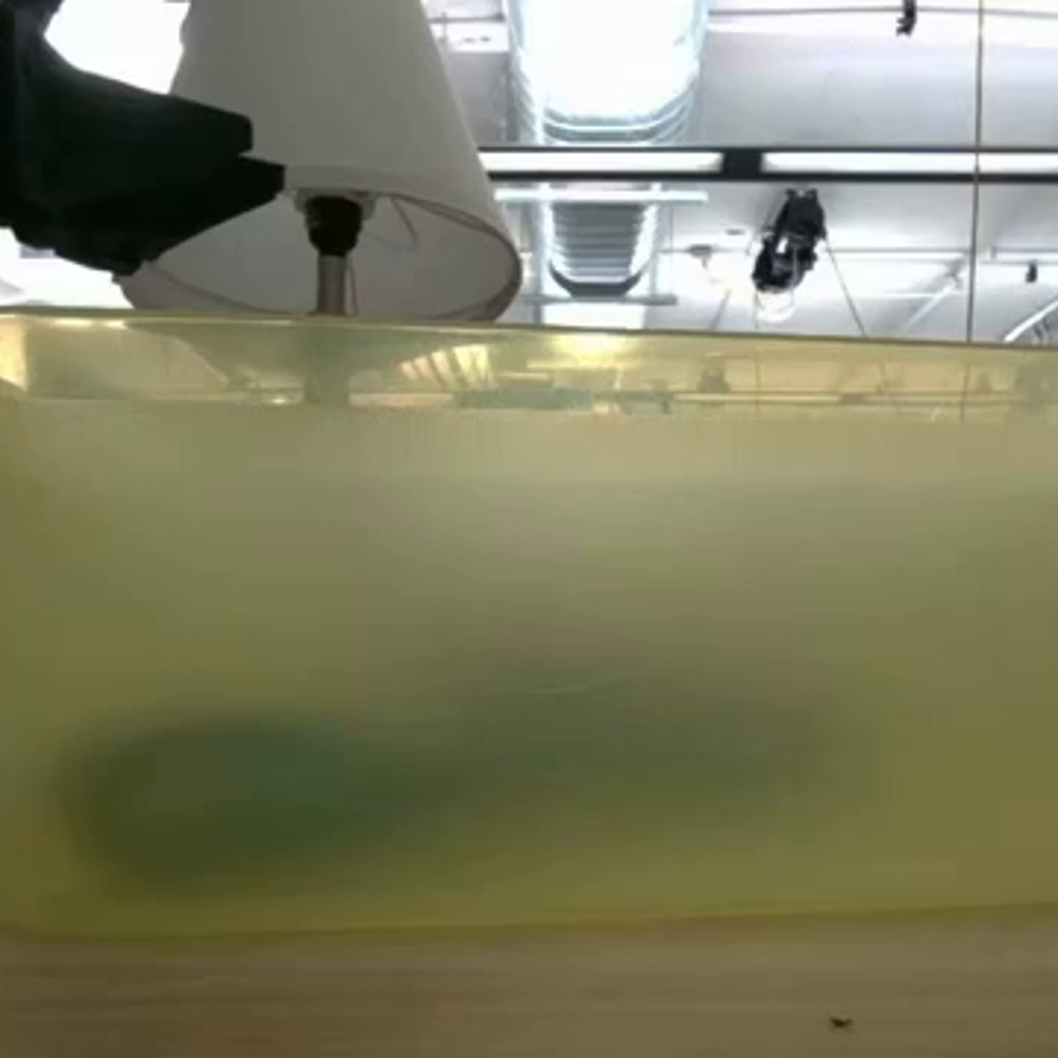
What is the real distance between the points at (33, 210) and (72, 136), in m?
0.07
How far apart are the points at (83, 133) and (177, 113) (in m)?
0.03
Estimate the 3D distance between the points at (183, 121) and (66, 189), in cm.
4.6
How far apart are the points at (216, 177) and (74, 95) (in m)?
0.08
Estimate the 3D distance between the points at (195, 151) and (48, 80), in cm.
4.9
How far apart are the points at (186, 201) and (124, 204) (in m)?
0.03
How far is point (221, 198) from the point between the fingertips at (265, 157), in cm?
4.0
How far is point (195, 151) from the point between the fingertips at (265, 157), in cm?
4.1
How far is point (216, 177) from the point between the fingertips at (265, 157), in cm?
4.1
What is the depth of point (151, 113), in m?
0.34
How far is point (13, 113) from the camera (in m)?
0.31
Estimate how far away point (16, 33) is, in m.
0.31
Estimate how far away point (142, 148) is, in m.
0.34
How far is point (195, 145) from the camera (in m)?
0.34
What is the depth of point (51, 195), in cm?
32.9
